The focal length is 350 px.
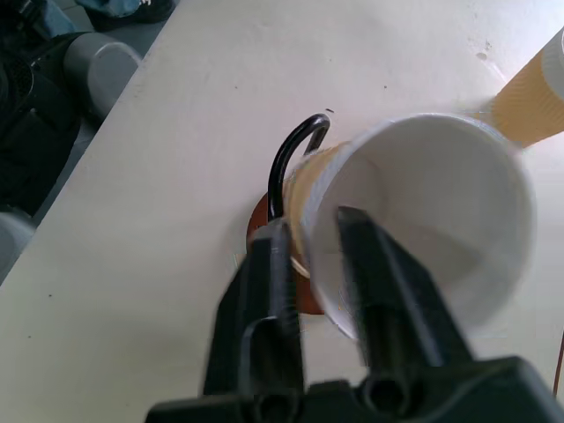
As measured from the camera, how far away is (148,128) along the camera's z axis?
0.864 feet

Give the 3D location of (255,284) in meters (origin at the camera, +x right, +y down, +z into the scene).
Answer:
(-0.005, 0.015, 0.073)

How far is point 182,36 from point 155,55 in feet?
0.087

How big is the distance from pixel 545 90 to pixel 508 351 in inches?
7.62

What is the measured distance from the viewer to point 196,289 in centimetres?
24.2

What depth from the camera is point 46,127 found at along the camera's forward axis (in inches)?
15.25

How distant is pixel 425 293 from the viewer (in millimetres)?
67

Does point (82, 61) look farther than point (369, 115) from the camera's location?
Yes

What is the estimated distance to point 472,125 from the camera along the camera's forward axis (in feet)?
0.328

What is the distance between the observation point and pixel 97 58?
0.405m

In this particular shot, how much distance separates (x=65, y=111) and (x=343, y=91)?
1.076 ft

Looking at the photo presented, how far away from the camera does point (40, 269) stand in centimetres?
23.1

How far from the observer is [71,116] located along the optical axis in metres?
0.416

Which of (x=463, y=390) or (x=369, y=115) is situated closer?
(x=463, y=390)

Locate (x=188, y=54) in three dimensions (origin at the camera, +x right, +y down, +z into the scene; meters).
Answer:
(-0.071, -0.125, 0.274)

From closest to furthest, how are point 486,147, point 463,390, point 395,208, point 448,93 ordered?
point 463,390 < point 486,147 < point 395,208 < point 448,93

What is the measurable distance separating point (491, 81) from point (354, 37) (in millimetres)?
135

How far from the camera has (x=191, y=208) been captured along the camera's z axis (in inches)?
10.01

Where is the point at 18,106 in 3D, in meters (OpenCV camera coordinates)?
(-0.268, -0.109, 0.355)

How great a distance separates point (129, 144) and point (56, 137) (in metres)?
0.213

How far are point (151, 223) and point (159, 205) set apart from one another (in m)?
0.014

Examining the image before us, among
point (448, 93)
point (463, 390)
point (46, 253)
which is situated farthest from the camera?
point (448, 93)

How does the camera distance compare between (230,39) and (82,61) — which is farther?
(82,61)
